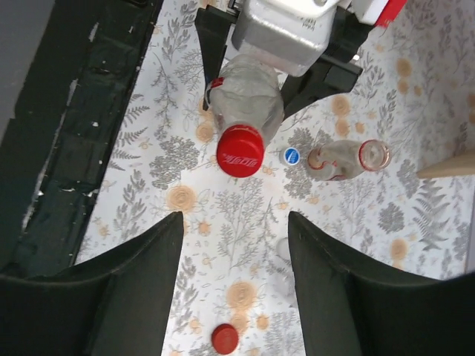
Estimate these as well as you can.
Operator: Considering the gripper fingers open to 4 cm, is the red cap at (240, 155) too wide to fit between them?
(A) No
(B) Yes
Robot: A
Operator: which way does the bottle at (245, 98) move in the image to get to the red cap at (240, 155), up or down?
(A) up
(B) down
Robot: B
